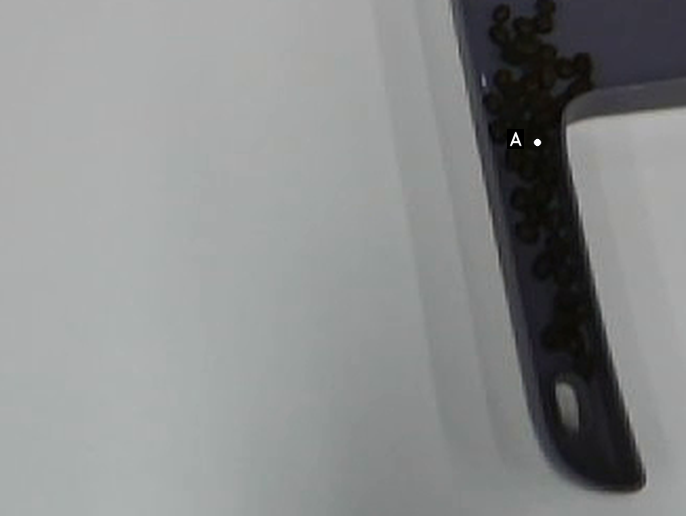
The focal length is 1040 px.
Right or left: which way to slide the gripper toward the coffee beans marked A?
right
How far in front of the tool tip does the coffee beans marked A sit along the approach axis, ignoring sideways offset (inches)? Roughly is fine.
11
